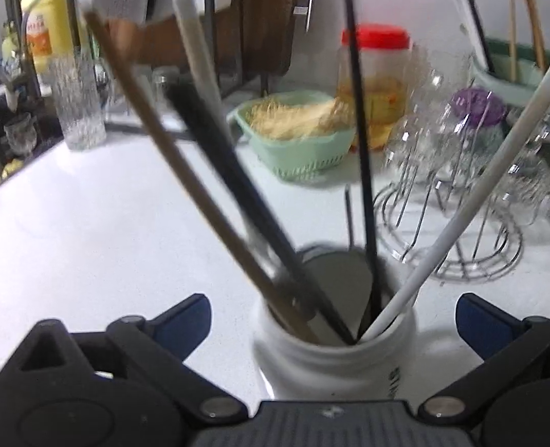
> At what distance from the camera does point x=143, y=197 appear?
45.3 cm
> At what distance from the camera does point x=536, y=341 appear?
6.9 cm
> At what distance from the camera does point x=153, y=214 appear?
42.4 cm
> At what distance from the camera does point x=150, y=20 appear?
48.5 cm
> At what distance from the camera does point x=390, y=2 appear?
45.7 cm
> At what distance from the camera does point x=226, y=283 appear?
33.9 cm
